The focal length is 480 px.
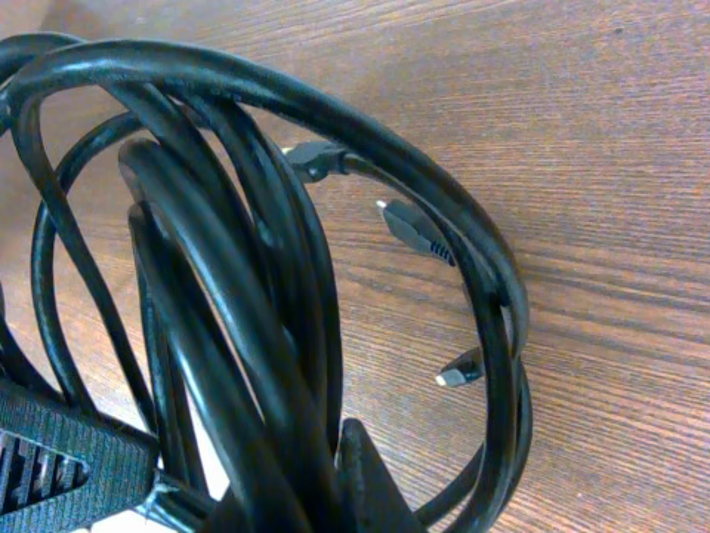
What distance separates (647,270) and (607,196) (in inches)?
1.35

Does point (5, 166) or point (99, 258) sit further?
point (5, 166)

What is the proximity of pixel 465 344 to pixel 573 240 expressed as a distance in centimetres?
6.1

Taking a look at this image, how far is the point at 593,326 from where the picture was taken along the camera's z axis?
18.7cm

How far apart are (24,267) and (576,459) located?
54.6 cm

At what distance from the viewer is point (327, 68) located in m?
0.321

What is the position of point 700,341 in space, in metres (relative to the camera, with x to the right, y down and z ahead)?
(0.116, 0.025, 0.168)

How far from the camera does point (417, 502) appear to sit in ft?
0.659

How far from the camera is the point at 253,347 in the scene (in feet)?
0.232

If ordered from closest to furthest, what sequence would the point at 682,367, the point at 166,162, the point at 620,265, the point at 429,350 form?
1. the point at 166,162
2. the point at 682,367
3. the point at 620,265
4. the point at 429,350

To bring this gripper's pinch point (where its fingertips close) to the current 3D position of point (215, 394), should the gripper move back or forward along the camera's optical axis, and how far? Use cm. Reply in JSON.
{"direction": "back", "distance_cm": 2.5}

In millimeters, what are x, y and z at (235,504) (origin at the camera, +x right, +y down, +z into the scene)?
(-15, 30, 60)

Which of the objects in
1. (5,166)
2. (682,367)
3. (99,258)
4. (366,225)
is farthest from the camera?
(5,166)

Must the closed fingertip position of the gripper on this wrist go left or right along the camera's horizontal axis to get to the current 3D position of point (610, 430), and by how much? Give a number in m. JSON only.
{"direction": "right", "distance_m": 0.096}

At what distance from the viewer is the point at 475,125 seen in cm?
24.4

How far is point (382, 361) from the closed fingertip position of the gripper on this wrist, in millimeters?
137

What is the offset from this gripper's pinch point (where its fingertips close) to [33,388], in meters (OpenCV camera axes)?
(-0.081, -0.002, 0.029)

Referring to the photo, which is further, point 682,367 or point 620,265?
point 620,265

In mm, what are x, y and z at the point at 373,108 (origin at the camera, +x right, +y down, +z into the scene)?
(10, -94, 286)

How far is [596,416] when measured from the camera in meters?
0.177

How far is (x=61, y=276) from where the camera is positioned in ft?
1.447

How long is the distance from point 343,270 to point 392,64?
130 millimetres

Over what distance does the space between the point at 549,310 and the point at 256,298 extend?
0.156 metres

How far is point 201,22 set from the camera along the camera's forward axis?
446 millimetres

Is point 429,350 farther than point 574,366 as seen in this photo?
Yes

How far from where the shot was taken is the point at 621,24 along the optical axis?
21.9 centimetres

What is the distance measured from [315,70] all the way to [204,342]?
0.966ft
